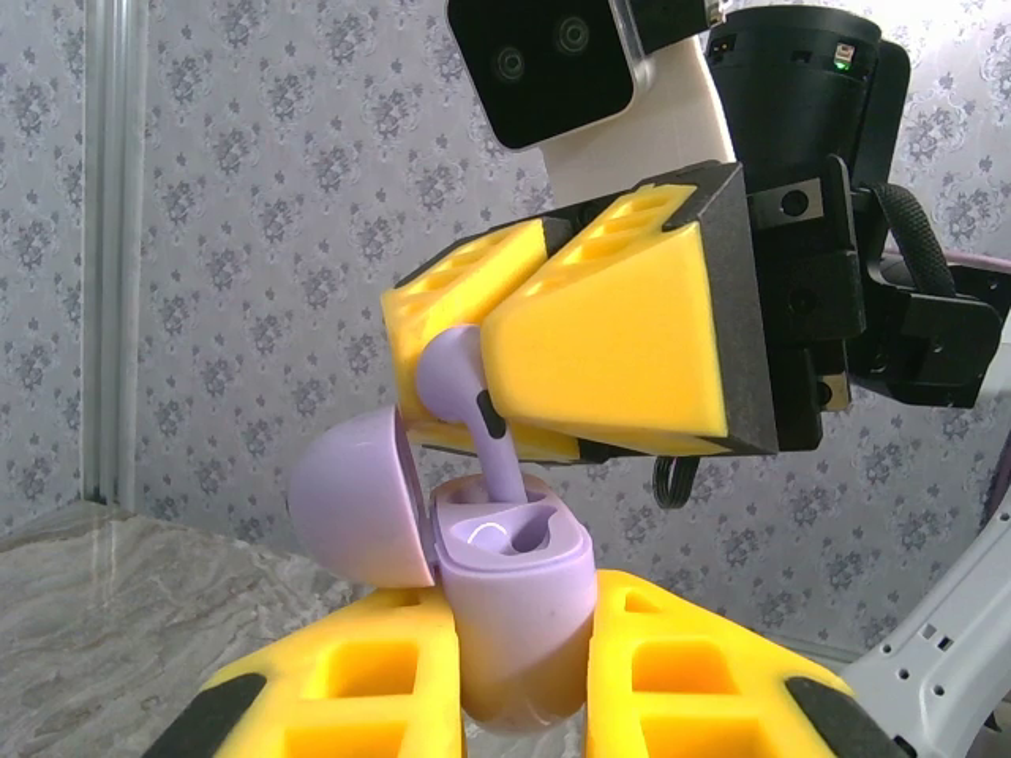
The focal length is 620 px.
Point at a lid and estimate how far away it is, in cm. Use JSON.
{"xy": [356, 504], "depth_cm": 7.5}
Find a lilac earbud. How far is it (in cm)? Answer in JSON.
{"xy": [451, 382], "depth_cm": 9.4}
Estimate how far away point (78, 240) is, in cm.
67.8
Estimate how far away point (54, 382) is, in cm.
68.4
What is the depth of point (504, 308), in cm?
9.4
